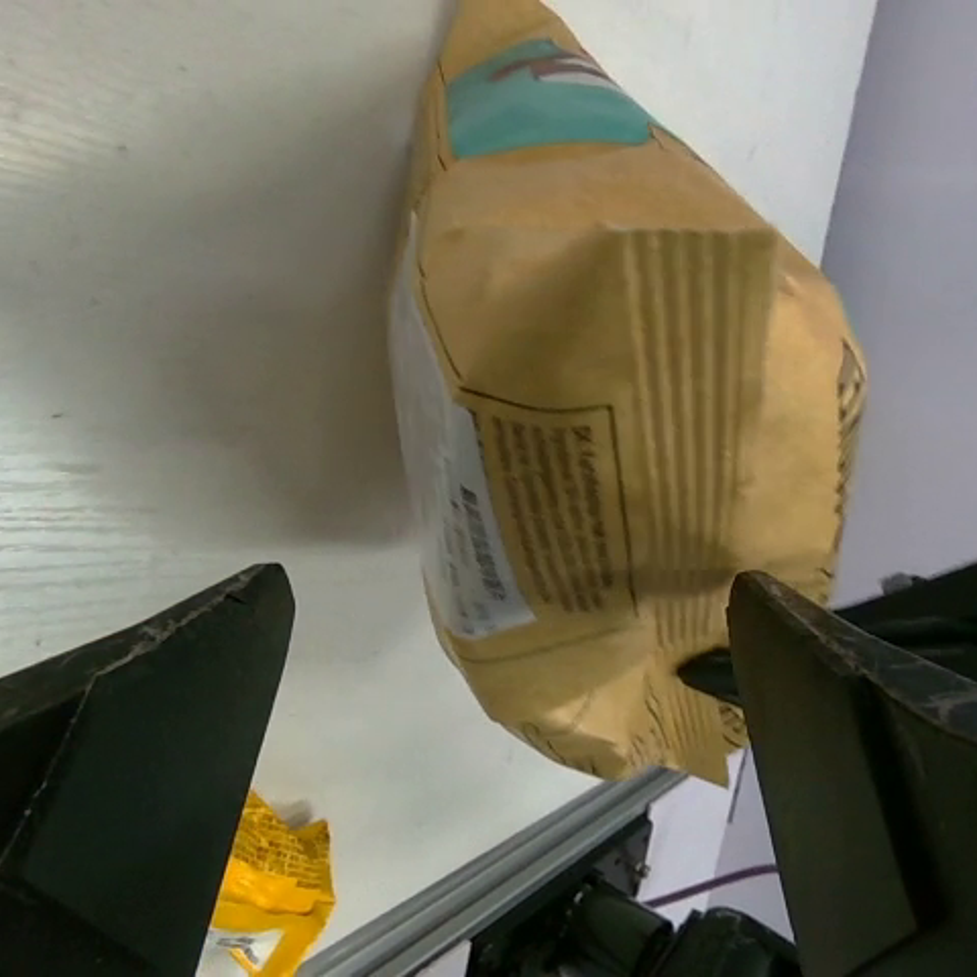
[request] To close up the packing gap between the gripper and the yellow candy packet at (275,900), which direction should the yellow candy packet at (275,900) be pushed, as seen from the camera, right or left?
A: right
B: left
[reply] A: right
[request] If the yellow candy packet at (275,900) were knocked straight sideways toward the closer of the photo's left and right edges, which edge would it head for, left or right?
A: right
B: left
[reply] B: left
